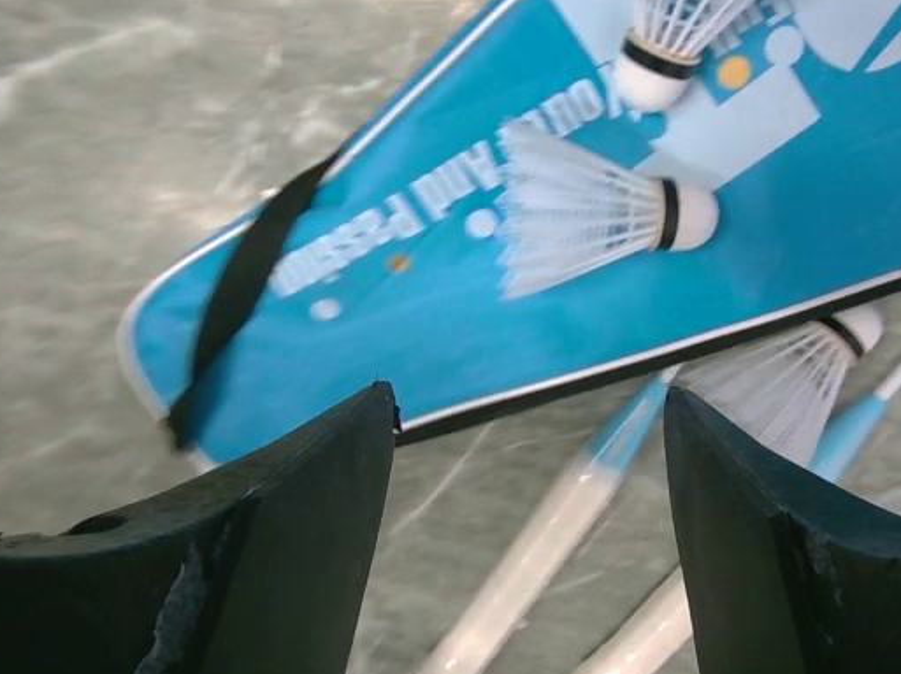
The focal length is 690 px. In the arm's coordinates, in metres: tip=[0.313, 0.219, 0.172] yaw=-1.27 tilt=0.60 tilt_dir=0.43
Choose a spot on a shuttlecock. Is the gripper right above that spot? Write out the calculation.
Shuttlecock: pixel (580, 211)
Going straight down, the gripper lands at: (566, 282)
Gap right in the picture: about 0.004 m
Gap up in the picture: about 0.027 m
Picture right, in the arm's axes = (cos(yaw), sin(yaw)) = (cos(-1.27), sin(-1.27)) = (0.296, -0.955)
Picture up, in the arm's axes = (-sin(yaw), cos(yaw)) = (0.955, 0.296)
Move = gap right * picture right + gap up * picture up = 0.004 * (0.296, -0.955) + 0.027 * (0.955, 0.296) = (0.027, 0.004) m
New position = tip + move = (0.313, 0.219) + (0.027, 0.004) = (0.340, 0.223) m
Length of the move = sqrt(0.027^2 + 0.004^2) = 0.027 m
Lined up (within 0.02 m)? 0.027 >= 0.02, so no
